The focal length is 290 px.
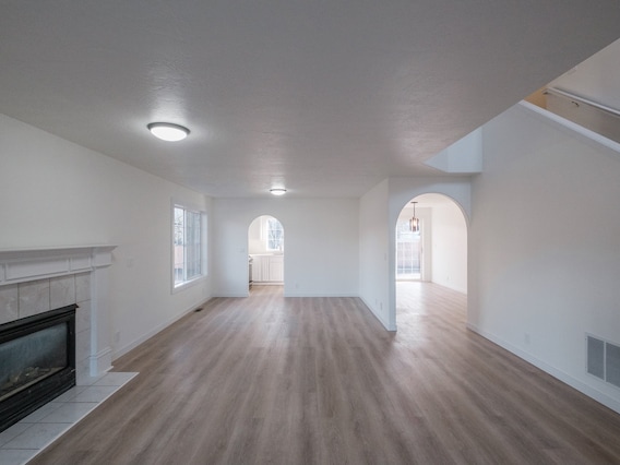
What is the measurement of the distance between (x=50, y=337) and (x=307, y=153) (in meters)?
3.19

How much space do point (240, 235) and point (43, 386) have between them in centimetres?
494

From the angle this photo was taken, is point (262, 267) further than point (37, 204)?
Yes

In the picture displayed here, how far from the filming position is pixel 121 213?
142 inches

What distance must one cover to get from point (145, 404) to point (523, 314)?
437 centimetres

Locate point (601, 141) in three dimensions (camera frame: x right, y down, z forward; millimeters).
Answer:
(2670, -837, 2778)

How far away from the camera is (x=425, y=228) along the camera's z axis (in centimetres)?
1008

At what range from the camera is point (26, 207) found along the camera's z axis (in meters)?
2.37

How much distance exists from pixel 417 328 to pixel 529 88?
3.95 metres

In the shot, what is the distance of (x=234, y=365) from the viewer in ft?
11.2

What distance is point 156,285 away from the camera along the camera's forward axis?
14.6 feet

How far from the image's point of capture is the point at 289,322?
16.9 ft

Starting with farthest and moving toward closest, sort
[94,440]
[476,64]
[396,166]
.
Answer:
[396,166] → [94,440] → [476,64]

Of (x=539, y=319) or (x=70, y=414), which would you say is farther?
(x=539, y=319)

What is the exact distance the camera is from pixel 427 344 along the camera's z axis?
4.17 metres

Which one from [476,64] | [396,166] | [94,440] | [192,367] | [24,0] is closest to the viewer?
[24,0]

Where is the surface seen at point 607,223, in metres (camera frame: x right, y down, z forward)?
(2.68, -0.08, 2.74)

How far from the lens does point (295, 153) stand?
10.7ft

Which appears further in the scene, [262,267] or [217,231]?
[262,267]

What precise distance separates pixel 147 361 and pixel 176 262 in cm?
225

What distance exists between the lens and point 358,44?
142cm

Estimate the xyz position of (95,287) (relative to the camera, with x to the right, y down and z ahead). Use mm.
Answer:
(-2407, 617, 3124)

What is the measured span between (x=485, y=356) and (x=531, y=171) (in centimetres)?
235
